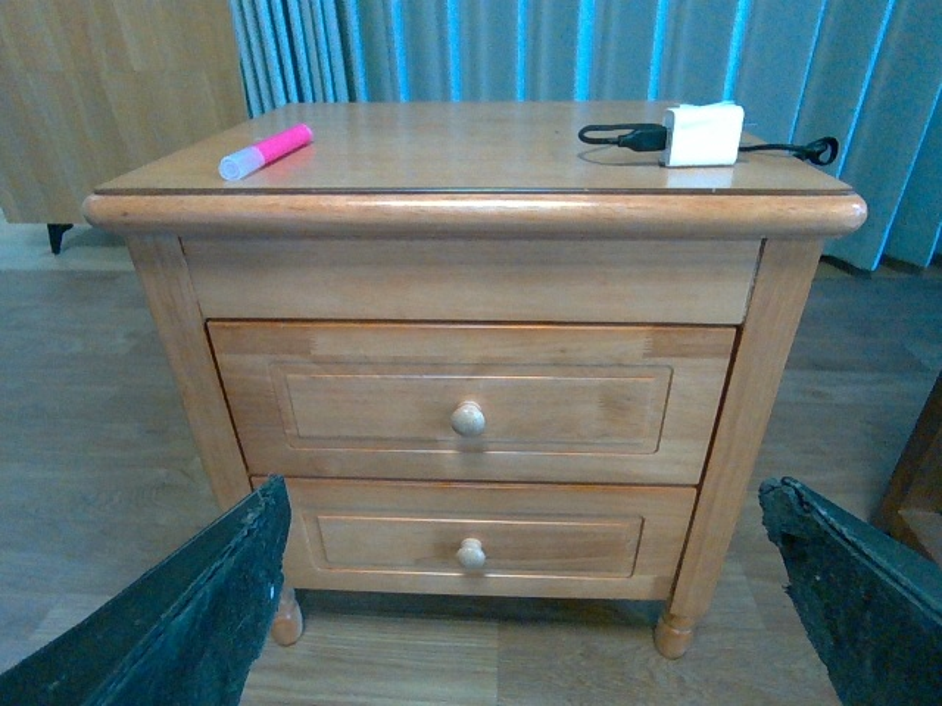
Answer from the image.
With the small round knob at 468,419 as the goal, is the required motion of the pink marker at 268,152 to the left or to the right in the image?
=> right
In this image, should the gripper shift left or right to narrow the gap between itself and the drawer at 370,405?
=> left
Based on this photo, does the white charger at 702,133 appear left of the end effector? Yes or no?
=> no
Down or up in the picture: which way must the small round knob at 468,419 go to end up at the pink marker at 268,152?
=> up
Assuming the drawer at 370,405 stays put, should the pink marker at 268,152 be carried down or up in the picture to reach it?
=> down
Would moving the gripper ahead by 50 cm leave its fingertips short of the small round knob at 468,419? Yes or no?
=> no
